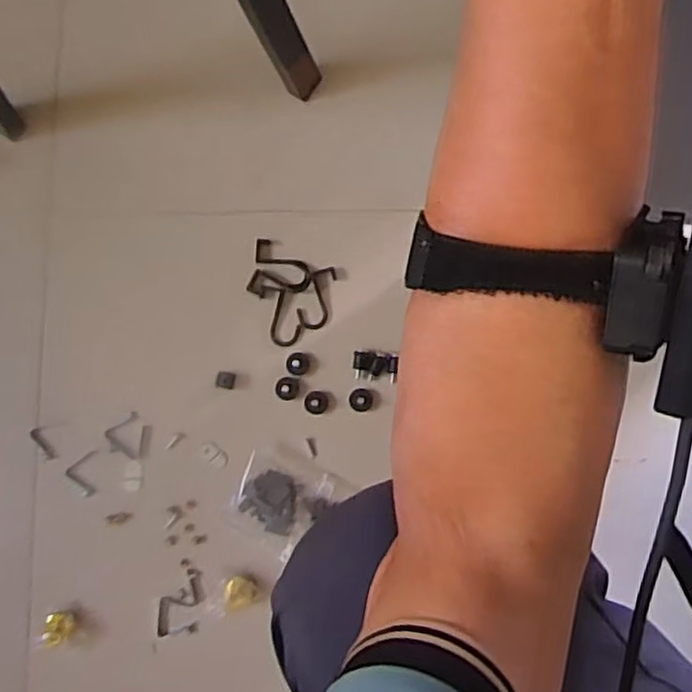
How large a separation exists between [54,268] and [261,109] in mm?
246

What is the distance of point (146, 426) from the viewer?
64.2 cm

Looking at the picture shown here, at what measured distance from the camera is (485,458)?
237 mm

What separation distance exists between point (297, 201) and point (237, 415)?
0.205m

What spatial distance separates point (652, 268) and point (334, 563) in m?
0.217

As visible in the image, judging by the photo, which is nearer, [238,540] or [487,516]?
[487,516]

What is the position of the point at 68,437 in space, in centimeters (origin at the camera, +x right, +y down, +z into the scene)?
(-25.8, 8.6, 65.1)

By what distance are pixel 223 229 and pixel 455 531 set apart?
18.48 inches

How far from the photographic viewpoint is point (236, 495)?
625 mm

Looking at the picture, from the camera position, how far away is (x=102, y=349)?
0.650 meters

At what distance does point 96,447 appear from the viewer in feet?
2.124

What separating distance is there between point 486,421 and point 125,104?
0.570m

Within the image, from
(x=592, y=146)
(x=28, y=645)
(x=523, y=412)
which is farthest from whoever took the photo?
(x=28, y=645)

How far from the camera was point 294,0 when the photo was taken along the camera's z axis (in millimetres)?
791

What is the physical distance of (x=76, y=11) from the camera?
26.33 inches

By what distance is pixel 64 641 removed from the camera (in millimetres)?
611

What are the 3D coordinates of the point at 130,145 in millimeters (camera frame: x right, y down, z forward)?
(-206, -191, 666)

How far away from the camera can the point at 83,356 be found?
2.134ft

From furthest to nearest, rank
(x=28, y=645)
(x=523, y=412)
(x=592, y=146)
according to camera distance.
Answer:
(x=28, y=645) → (x=523, y=412) → (x=592, y=146)

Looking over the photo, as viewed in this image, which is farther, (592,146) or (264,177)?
(264,177)

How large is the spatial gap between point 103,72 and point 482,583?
618 millimetres

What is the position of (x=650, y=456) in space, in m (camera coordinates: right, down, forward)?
(0.268, 0.097, 0.615)

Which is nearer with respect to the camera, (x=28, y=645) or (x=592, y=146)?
(x=592, y=146)
